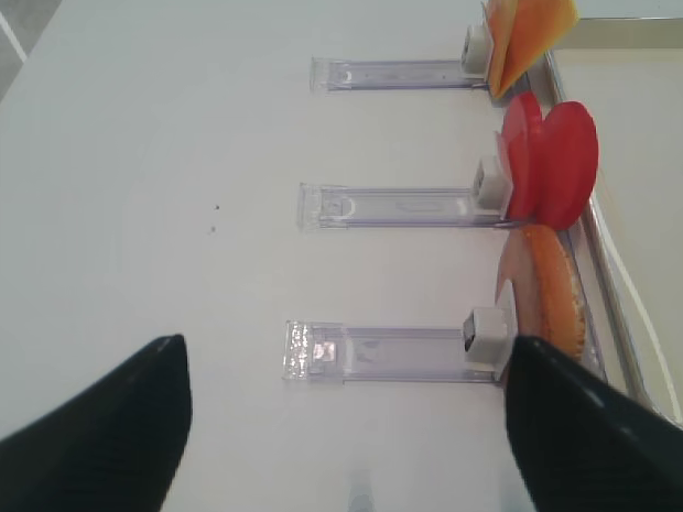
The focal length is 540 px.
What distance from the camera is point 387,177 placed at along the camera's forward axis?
38.5cm

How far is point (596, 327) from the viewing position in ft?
0.996

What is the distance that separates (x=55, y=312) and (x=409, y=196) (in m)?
0.242

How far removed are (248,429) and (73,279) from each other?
16.0 centimetres

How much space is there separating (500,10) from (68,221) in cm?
33.4

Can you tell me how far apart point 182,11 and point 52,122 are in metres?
0.164

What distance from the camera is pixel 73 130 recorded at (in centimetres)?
43.3

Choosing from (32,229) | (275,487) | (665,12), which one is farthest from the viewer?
(665,12)

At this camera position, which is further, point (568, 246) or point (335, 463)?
point (568, 246)

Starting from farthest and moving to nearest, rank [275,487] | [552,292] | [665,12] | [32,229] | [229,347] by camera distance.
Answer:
[665,12] → [32,229] → [229,347] → [275,487] → [552,292]

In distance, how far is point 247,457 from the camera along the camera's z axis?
294 mm

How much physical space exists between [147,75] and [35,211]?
0.152 metres

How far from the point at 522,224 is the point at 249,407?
0.659 ft

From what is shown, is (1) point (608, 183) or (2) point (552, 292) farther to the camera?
(1) point (608, 183)

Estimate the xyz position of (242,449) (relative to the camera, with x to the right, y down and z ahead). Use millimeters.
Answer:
(-53, 104, 296)

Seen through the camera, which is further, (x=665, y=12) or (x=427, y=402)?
(x=665, y=12)

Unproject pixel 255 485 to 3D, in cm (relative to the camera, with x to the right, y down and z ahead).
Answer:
(-4.5, 11.8, 28.6)

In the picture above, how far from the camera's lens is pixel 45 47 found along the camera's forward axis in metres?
0.490

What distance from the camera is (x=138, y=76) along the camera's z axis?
1.517ft

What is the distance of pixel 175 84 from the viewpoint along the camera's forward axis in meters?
0.454

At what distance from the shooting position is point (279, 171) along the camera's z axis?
1.297ft

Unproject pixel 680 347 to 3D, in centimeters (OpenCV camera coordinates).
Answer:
(18.5, 5.0, 30.0)

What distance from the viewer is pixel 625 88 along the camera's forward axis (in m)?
0.407
